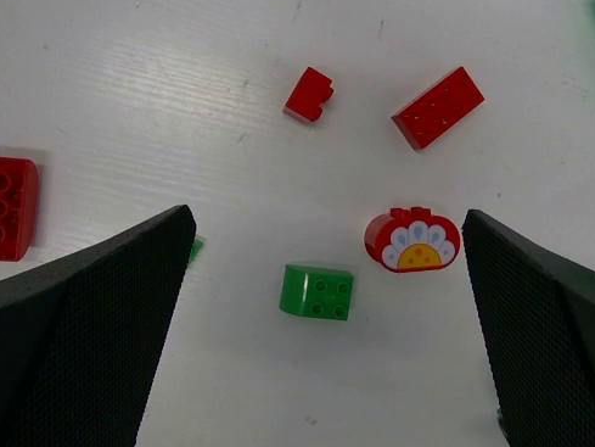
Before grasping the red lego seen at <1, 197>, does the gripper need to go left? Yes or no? Yes.
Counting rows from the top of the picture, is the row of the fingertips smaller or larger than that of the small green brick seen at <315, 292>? Smaller.
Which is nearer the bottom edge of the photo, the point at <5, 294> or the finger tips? The point at <5, 294>.
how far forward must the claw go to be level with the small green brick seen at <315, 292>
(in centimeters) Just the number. 5.7
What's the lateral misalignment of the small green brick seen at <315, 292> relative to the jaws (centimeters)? left 1.5
